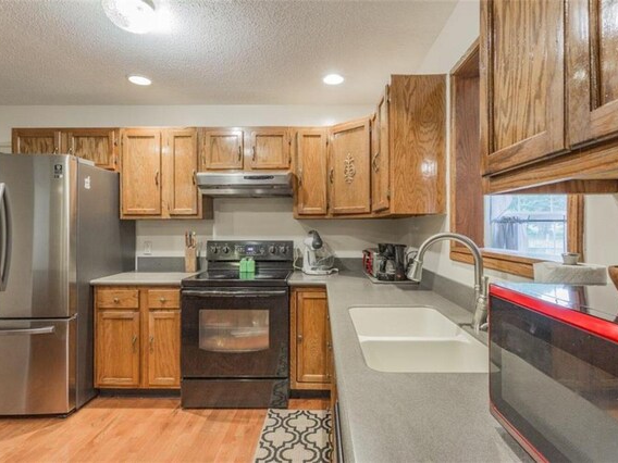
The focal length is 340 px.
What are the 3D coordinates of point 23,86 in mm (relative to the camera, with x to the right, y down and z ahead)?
(-2262, -1151, 2662)

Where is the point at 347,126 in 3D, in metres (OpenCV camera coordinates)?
(0.31, -0.83, 2.65)

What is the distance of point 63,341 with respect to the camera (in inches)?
89.0

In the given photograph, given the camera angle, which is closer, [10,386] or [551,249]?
[551,249]

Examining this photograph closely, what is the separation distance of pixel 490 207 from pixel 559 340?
1491 millimetres

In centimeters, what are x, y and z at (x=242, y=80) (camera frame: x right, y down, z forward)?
(-52, -116, 259)

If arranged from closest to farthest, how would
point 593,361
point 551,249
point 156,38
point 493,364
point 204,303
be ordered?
point 593,361, point 493,364, point 551,249, point 156,38, point 204,303

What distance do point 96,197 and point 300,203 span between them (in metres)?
1.57

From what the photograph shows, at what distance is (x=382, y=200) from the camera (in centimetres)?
213

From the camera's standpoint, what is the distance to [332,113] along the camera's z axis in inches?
121

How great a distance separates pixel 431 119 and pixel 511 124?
1325 mm

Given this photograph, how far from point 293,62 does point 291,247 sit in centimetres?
149

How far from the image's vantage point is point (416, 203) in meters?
1.93

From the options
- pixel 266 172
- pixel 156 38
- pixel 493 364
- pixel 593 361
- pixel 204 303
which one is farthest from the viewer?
pixel 266 172

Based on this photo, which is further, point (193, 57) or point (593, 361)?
point (193, 57)

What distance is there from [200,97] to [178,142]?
0.45 m

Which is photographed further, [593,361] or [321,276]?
[321,276]

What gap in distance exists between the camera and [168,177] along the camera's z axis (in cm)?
284

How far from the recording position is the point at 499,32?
73 centimetres

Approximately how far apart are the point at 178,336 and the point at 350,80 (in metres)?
2.33

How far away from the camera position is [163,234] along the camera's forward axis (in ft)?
10.3

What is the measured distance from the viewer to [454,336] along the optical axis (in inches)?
53.4

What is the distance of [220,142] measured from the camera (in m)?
2.83
